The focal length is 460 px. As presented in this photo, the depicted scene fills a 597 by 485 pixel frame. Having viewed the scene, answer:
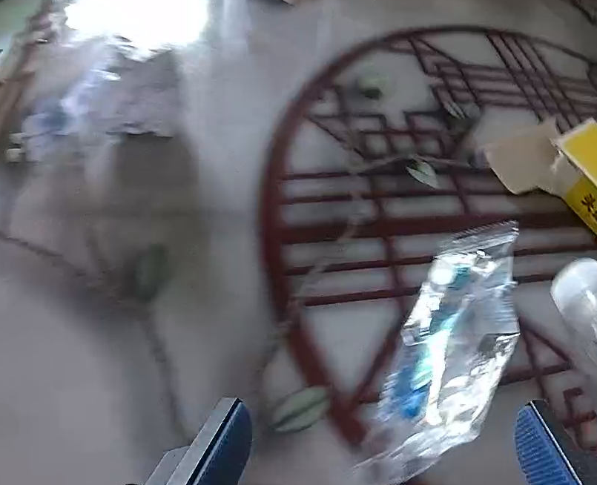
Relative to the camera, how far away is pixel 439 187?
24.7cm

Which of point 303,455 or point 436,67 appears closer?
point 303,455

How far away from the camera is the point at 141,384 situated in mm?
184

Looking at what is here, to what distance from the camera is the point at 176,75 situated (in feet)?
0.754

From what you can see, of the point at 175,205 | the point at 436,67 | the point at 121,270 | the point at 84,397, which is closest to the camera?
the point at 84,397

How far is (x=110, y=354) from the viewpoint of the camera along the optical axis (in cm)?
19.1

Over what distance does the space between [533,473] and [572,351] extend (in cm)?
13.4

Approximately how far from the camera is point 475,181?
251 mm

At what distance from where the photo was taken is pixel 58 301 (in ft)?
0.668

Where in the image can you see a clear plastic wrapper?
[449, 364]

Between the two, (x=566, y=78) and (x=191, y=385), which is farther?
(x=566, y=78)

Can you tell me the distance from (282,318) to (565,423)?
143 mm

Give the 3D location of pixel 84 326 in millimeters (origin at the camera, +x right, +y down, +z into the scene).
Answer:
(-103, 37, 197)

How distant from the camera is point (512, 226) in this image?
0.767ft

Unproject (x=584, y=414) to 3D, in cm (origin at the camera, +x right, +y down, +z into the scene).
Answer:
(13.5, 8.2, 17.6)

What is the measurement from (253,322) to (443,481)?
108 mm

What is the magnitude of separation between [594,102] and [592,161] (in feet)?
0.518

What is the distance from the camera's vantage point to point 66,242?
221mm
